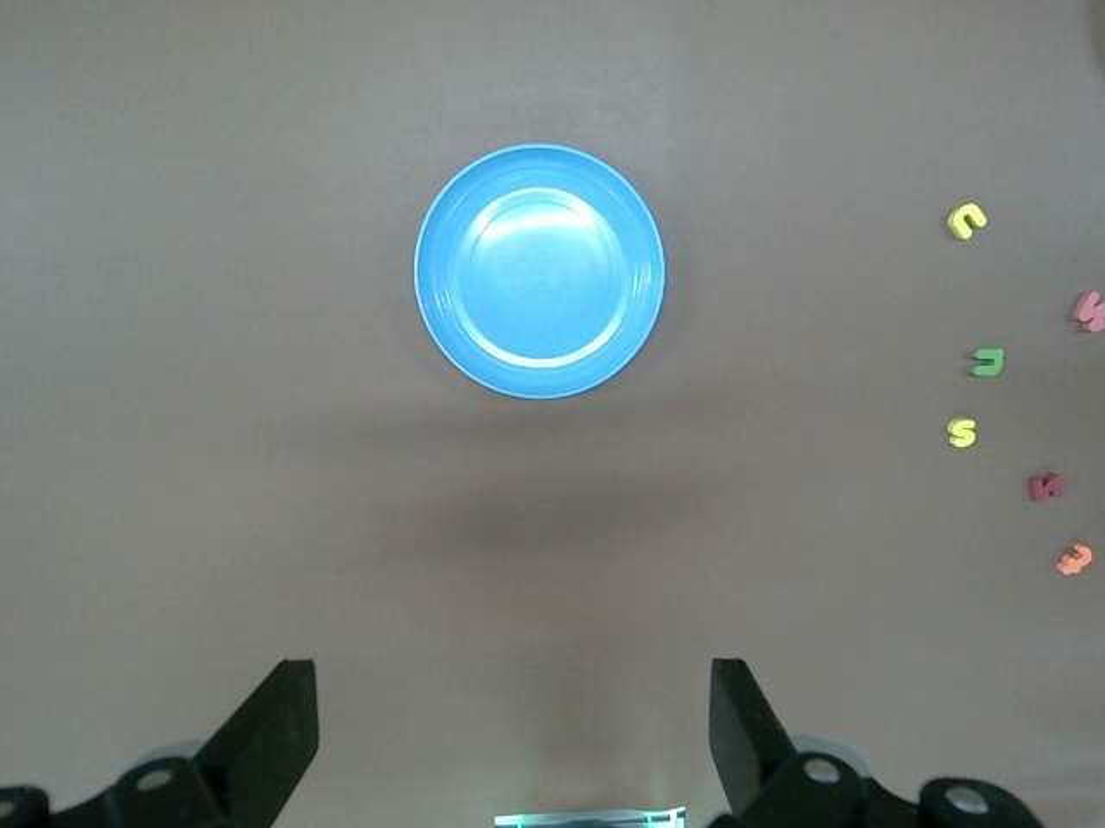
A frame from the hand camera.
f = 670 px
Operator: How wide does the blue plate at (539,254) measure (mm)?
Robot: 196
